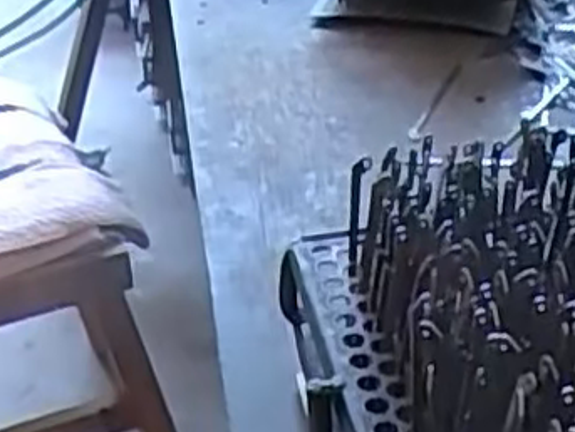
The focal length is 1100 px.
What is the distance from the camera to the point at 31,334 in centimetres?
129.1

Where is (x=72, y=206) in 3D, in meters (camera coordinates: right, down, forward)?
(-0.179, -0.008, 0.919)

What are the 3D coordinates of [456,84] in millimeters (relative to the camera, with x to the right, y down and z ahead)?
(107, -83, 703)

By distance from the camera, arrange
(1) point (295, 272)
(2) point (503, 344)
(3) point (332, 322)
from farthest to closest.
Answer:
(1) point (295, 272)
(3) point (332, 322)
(2) point (503, 344)

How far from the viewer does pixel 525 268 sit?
1.090ft

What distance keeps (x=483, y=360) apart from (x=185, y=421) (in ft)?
2.917

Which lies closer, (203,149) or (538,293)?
(538,293)

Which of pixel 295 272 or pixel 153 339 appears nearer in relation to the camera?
pixel 295 272

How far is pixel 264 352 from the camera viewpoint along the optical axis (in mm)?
497

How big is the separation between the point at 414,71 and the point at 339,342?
1.247 feet

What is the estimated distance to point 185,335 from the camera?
1.194 meters

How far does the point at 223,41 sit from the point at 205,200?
0.255 meters

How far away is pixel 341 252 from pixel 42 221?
0.514 metres

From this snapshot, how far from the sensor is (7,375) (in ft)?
4.436

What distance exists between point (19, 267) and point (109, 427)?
8.86 inches

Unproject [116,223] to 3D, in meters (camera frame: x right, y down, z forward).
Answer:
(-0.139, 0.006, 0.897)

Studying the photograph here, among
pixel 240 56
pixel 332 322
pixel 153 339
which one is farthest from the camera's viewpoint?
pixel 153 339

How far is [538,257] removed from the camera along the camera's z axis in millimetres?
336

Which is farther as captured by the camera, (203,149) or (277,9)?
(277,9)

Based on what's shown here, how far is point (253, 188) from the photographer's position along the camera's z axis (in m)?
0.603

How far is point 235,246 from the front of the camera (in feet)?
1.809

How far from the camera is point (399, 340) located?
36.7 centimetres

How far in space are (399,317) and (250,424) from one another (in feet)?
0.373
